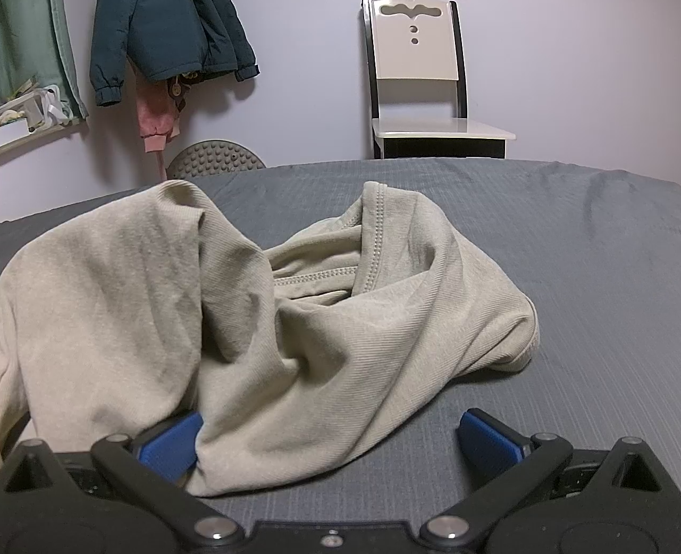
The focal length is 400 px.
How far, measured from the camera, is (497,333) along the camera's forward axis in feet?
0.446

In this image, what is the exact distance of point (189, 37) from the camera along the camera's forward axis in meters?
1.072

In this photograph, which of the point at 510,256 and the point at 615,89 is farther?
the point at 615,89

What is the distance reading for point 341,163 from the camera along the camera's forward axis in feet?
1.538

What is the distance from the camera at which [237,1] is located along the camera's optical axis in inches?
49.31

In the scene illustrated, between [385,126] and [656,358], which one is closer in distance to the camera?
[656,358]

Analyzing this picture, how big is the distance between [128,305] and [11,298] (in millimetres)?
53

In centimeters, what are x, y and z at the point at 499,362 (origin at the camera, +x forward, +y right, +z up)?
(13.9, 6.0, -3.1)

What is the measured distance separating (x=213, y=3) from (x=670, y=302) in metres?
1.506

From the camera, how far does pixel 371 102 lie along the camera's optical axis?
4.877ft

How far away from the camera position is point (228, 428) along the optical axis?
114 mm

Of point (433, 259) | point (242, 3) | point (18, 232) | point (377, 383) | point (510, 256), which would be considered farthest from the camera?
point (242, 3)

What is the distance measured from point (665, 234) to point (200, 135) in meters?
1.629

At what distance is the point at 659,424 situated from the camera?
0.386ft

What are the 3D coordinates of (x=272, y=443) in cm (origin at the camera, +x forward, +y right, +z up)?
(11.4, -2.1, -5.1)

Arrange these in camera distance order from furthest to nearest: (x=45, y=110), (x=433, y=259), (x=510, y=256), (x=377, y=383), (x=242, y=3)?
(x=242, y=3)
(x=45, y=110)
(x=510, y=256)
(x=433, y=259)
(x=377, y=383)

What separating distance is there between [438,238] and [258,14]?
5.172 ft

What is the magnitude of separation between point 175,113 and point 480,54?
47.23 inches

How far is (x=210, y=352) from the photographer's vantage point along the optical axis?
4.82 inches

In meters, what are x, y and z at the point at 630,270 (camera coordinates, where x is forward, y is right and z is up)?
(0.228, 0.206, 0.011)

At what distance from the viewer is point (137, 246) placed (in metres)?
0.115

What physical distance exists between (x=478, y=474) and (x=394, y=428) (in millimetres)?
32

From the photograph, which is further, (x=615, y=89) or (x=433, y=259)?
(x=615, y=89)
